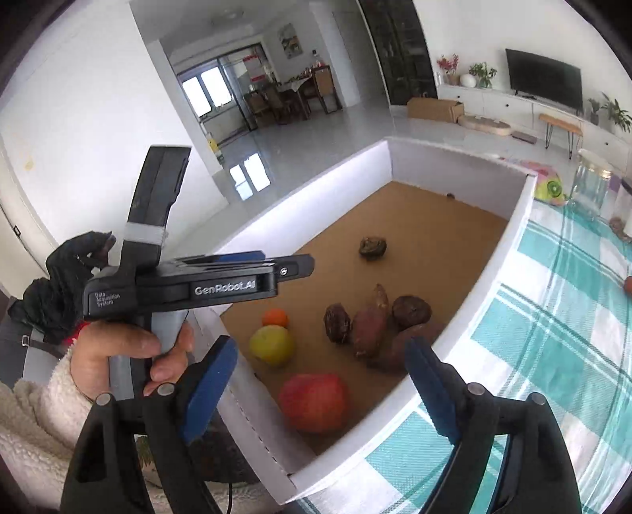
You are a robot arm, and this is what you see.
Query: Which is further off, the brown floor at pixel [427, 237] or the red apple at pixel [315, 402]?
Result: The brown floor
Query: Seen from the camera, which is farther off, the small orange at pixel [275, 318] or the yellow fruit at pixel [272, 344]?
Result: The small orange
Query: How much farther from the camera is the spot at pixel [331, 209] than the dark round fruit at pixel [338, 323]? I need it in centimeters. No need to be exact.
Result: 16 centimetres
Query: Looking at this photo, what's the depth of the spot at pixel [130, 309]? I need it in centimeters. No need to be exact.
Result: 10 centimetres
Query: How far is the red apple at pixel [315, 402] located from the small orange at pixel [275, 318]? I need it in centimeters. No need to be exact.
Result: 13 centimetres
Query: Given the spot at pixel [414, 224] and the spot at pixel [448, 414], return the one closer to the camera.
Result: The spot at pixel [448, 414]
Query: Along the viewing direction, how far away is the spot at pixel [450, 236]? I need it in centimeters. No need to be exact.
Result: 33 centimetres
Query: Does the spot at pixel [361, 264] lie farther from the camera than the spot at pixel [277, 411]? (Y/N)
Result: Y
